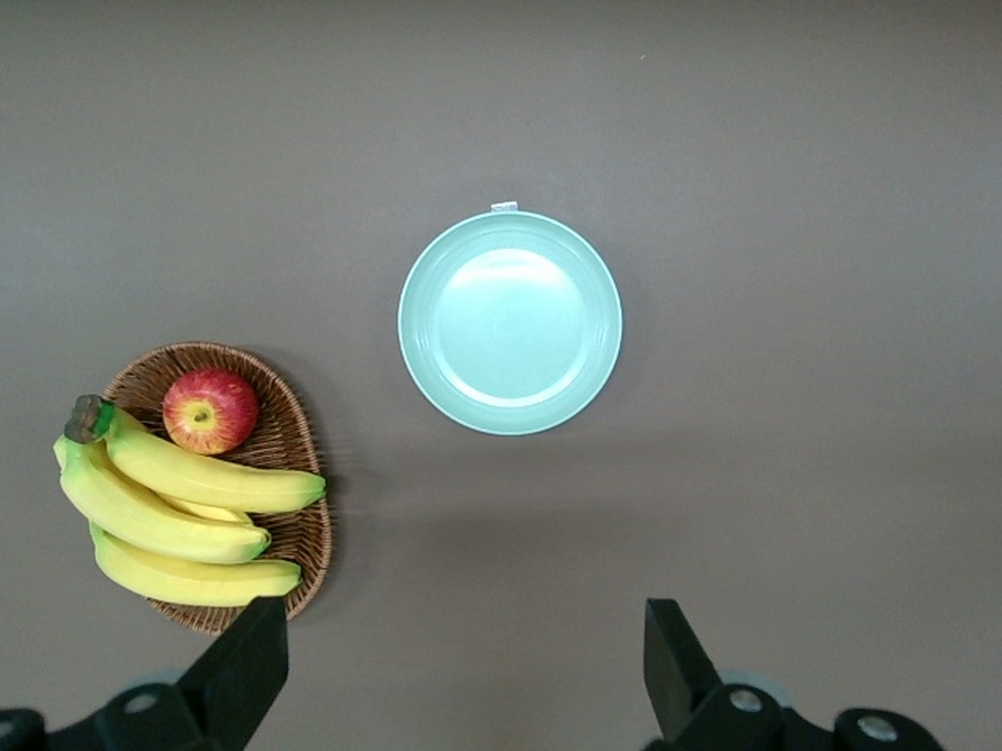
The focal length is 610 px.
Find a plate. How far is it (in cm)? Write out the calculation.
Position in the image: (509, 319)
Edges: (509, 210), (509, 434)
Apparent size = 434 − 210 = 224 px
Physical size ≈ 19.8 cm
Distance = focal length × physical size / apparent size = 610 × 19.8 / 224 = 53.9 cm
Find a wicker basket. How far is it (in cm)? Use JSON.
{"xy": [279, 445], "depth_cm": 56.1}
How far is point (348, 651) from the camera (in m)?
0.60
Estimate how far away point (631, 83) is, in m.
0.53
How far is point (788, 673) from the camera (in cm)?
58.5
